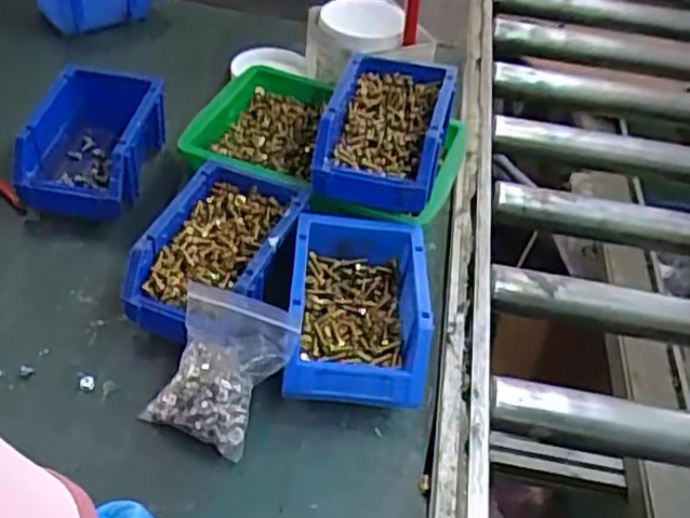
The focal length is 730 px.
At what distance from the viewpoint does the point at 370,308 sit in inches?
23.70

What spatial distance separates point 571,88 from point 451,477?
28.76 inches

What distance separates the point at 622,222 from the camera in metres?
0.86

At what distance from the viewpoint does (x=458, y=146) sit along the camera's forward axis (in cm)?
74.1

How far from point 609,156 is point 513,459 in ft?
1.39

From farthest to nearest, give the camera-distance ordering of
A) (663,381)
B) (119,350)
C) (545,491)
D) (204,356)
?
1. (663,381)
2. (545,491)
3. (119,350)
4. (204,356)

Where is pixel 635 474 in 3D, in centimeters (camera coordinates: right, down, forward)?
(35.3, 26.3, 89.5)

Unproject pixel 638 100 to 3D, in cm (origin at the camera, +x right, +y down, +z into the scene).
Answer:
(42.7, -23.1, 110.4)

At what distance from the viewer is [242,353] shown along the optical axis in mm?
523

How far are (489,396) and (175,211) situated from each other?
1.034 feet

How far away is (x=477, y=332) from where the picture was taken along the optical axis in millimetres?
671

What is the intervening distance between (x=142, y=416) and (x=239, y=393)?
0.08 metres

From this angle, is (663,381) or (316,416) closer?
(316,416)

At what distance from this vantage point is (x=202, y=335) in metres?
0.55

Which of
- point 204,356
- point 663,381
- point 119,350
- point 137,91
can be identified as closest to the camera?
point 204,356

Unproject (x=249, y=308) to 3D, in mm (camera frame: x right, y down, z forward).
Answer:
(-71, 37, 530)

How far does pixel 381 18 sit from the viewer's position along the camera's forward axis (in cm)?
76.6

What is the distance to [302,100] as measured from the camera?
0.76 m

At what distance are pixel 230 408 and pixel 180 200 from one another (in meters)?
0.20

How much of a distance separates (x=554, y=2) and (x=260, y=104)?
758 millimetres

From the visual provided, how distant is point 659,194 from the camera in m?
1.08
